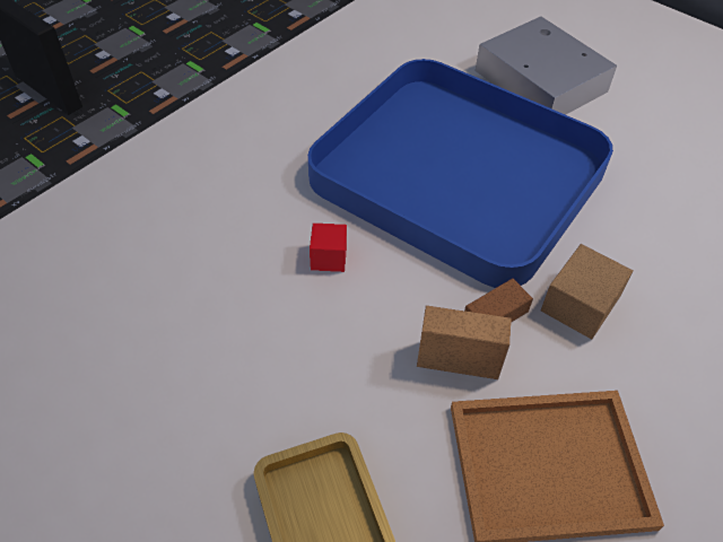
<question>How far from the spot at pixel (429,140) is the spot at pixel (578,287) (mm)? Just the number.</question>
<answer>267</answer>
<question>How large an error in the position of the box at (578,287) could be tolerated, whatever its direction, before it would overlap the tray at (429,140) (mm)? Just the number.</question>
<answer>25</answer>
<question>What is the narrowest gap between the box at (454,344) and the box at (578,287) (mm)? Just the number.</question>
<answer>65</answer>
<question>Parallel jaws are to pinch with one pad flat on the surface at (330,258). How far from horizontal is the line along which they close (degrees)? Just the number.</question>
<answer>0</answer>
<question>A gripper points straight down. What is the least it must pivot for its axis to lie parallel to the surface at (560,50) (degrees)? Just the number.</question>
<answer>90</answer>
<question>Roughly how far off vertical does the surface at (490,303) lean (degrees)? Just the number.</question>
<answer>90</answer>
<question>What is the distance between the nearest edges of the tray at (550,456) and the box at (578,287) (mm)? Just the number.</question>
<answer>58</answer>
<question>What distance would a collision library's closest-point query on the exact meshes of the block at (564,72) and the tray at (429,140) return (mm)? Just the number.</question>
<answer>13</answer>
